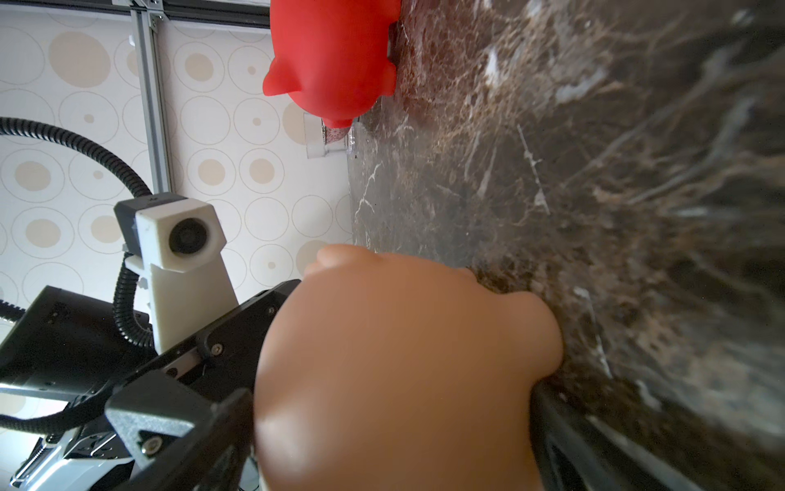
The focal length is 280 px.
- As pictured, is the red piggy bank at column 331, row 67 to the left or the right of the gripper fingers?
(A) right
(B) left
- B
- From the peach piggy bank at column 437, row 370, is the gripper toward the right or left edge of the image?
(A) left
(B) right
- A
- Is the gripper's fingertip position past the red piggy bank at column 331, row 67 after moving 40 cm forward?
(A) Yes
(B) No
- A
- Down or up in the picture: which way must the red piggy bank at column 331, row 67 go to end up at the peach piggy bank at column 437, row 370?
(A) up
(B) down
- B
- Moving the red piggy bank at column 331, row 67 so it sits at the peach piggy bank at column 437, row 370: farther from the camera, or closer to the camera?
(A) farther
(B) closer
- B
